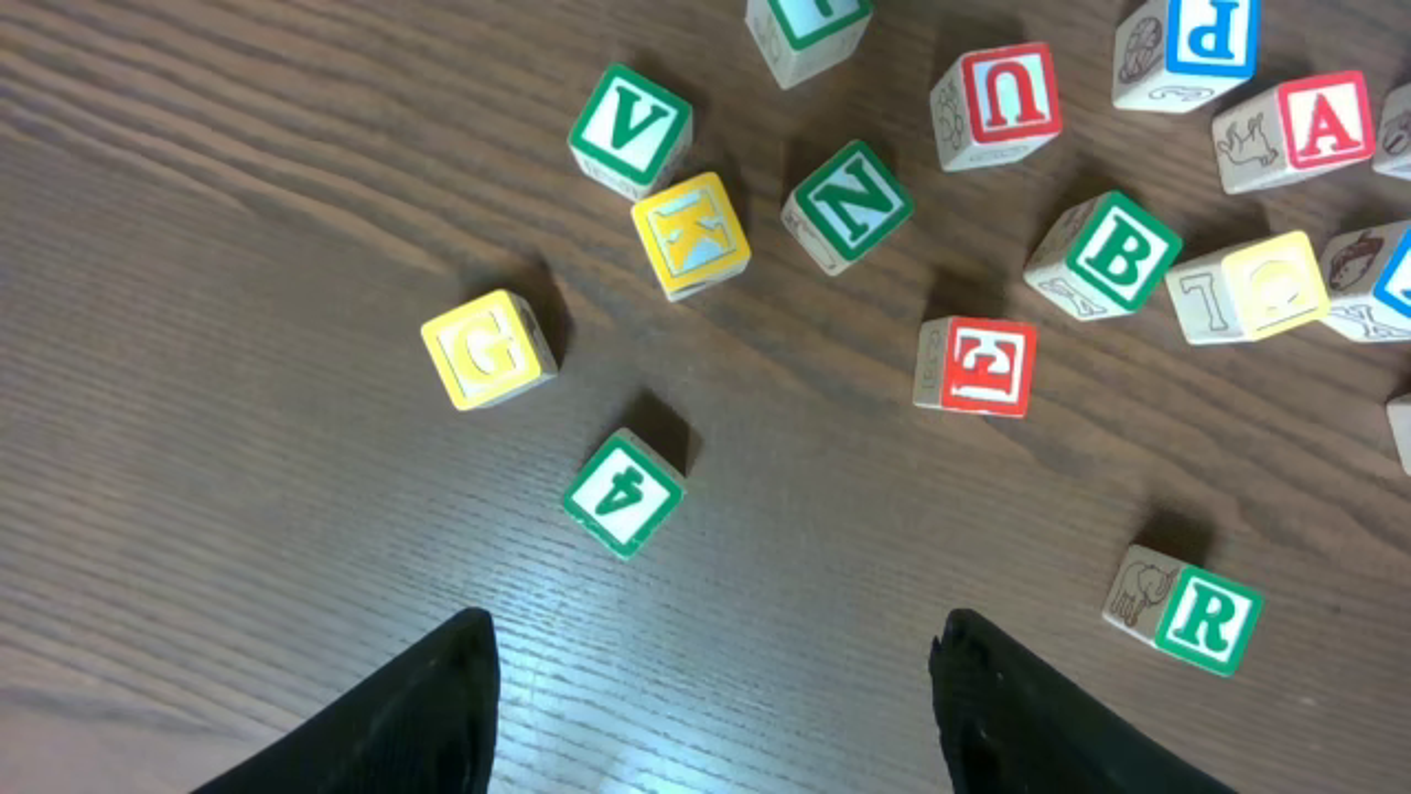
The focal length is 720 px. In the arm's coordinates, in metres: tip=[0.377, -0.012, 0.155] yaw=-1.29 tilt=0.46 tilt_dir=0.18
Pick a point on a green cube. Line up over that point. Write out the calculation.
Green cube: at (625, 495)
Spot straight below the gripper: (686, 505)
Gap right in the picture ≈ -0.020 m
Gap up in the picture ≈ 0.004 m
Picture right, in the arm's axes = (cos(yaw), sin(yaw)) = (cos(-1.29), sin(-1.29)) = (0.277, -0.961)
Picture up, in the arm's axes = (-sin(yaw), cos(yaw)) = (0.961, 0.277)
Move = gap right × picture right + gap up × picture up = -0.020 × (0.277, -0.961) + 0.004 × (0.961, 0.277) = (-0.002, 0.020) m
Goal = tip + move = (0.377, -0.012) + (-0.002, 0.020) = (0.375, 0.008) m
Distance to move = √((-0.002)² + 0.020²) = 0.02010 m
Lined up before the move (within 0.02 m)? 0.02010 ≥ 0.02, so no
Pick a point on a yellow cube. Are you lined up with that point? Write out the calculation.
Yellow cube: at (688, 223)
Spot straight below the gripper: (686, 505)
Gap right in the picture ≈ 0.000 m
Gap up in the picture ≈ 0.089 m
Picture right, in the arm's axes = (cos(yaw), sin(yaw)) = (cos(-1.29), sin(-1.29)) = (0.277, -0.961)
Picture up, in the arm's axes = (-sin(yaw), cos(yaw)) = (0.961, 0.277)
Move = gap right × picture right + gap up × picture up = 0.000 × (0.277, -0.961) + 0.089 × (0.961, 0.277) = (0.086, 0.025) m
Goal = tip + move = (0.377, -0.012) + (0.086, 0.025) = (0.463, 0.013) m
Distance to move = √(0.086² + 0.025²) = 0.090 m
Lined up (within 0.02 m)? 0.090 ≥ 0.02, so no
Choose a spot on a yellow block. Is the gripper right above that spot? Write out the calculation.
Yellow block: at (1271, 267)
Spot straight below the gripper: (686, 505)
Gap right in the picture ≈ 0.189 m
Gap up in the picture ≈ 0.080 m
Picture right, in the arm's axes = (cos(yaw), sin(yaw)) = (cos(-1.29), sin(-1.29)) = (0.277, -0.961)
Picture up, in the arm's axes = (-sin(yaw), cos(yaw)) = (0.961, 0.277)
Move = gap right × picture right + gap up × picture up = 0.189 × (0.277, -0.961) + 0.080 × (0.961, 0.277) = (0.129, -0.159) m
Goal = tip + move = (0.377, -0.012) + (0.129, -0.159) = (0.506, -0.171) m
Distance to move = √(0.129² + (-0.159)²) = 0.205 m
Lined up (within 0.02 m)? 0.205 ≥ 0.02, so no
